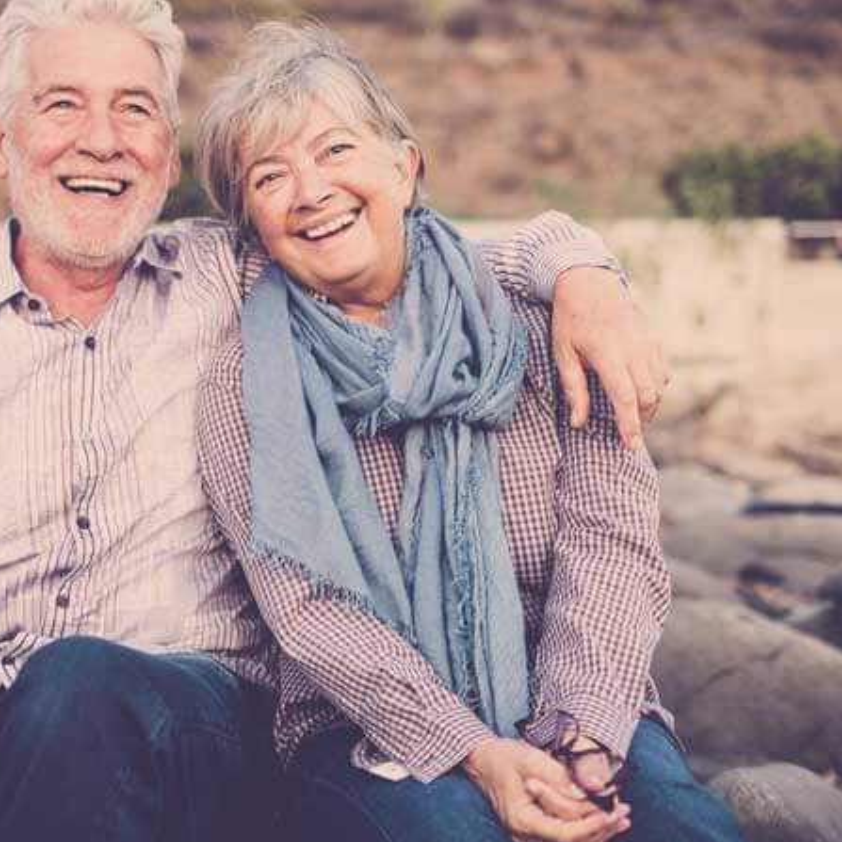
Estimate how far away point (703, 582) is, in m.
5.297
